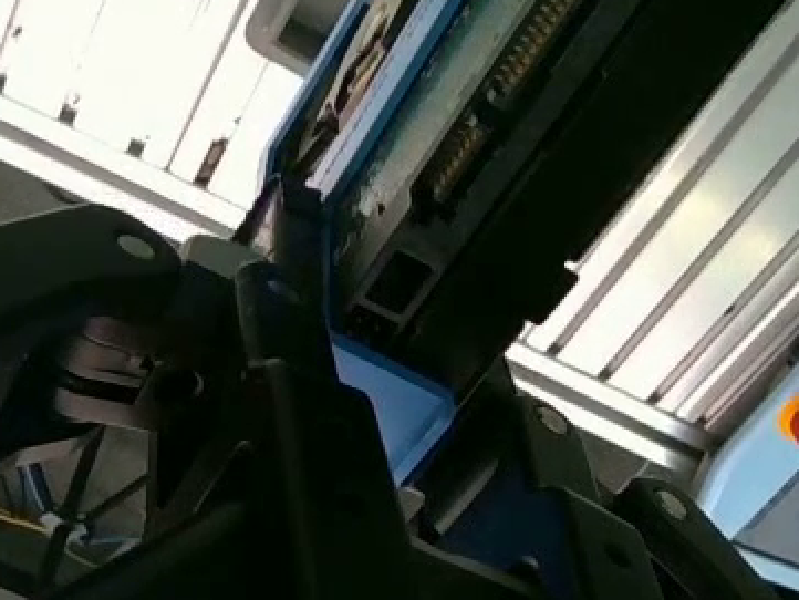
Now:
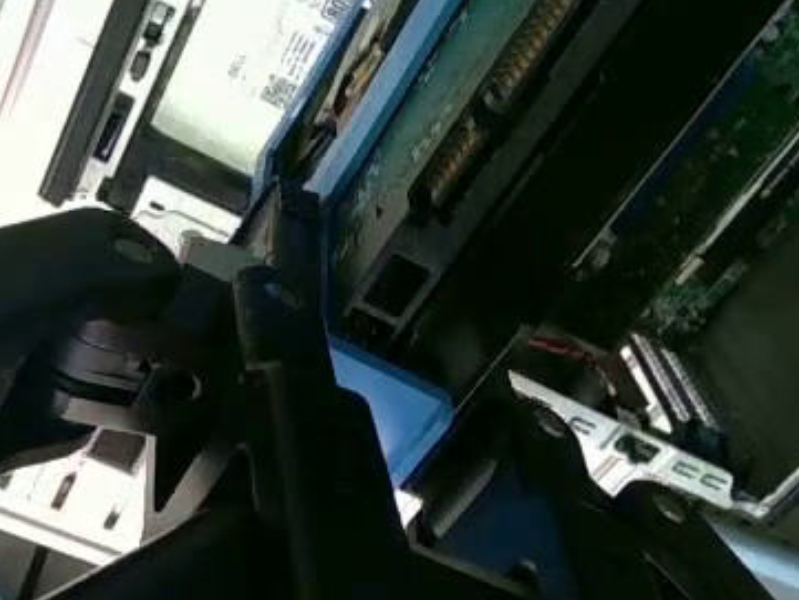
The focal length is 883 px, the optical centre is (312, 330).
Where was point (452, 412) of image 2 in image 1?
moved
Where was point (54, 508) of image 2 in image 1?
[198, 186]
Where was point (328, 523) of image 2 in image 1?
on the gripper
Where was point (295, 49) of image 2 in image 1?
out of view
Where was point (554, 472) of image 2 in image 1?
on the gripper
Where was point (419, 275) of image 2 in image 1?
moved
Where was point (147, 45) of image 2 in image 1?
out of view
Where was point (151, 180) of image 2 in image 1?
out of view
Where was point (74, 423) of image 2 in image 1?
on the gripper
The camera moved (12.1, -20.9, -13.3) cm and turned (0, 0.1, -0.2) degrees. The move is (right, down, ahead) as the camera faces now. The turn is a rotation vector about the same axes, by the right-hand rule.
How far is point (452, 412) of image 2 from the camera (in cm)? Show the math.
In image 1: it moved, so can't triangulate
Estimated depth ≈ 13.2 cm
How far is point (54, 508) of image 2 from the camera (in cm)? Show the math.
In image 1: (198, 186)
Lens distortion: small
Without the rotation = (198, 186) rotated by (0, -0.1, 0.2) degrees = (197, 186)
Shift in y = 186 - 508 = -322 px
Pixels from centre = 186 - 330 = -144 px
Depth = (focal length * move down - pixels from centre * move ahead) / shift = (883 * (-20.9) - (-144) * (-13.3)) / (-322) = (-18454.7 - 1915.2) / (-322) = -20369.9 / (-322) = 63.3 cm
